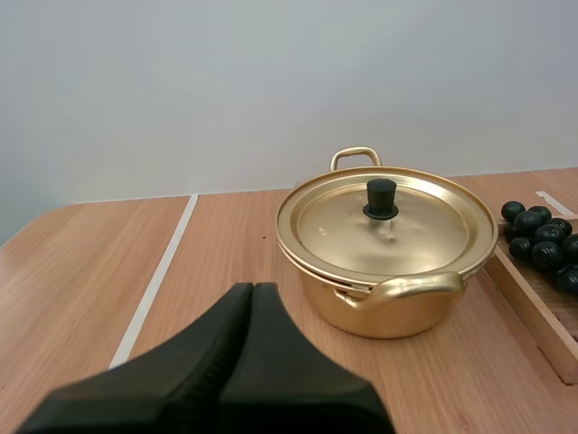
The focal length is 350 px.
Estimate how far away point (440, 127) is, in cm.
45.4
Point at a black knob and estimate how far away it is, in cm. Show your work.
Pixel: (379, 198)
Opposite edges: (381, 178), (381, 220)
Size in pixels = 220 - 178 = 42 px
Real size ≈ 3.2 cm
Depth = focal length · real size / size in pixels = 350 · 3.2 / 42 = 26.7 cm
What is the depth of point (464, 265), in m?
0.225
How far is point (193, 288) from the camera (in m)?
0.332
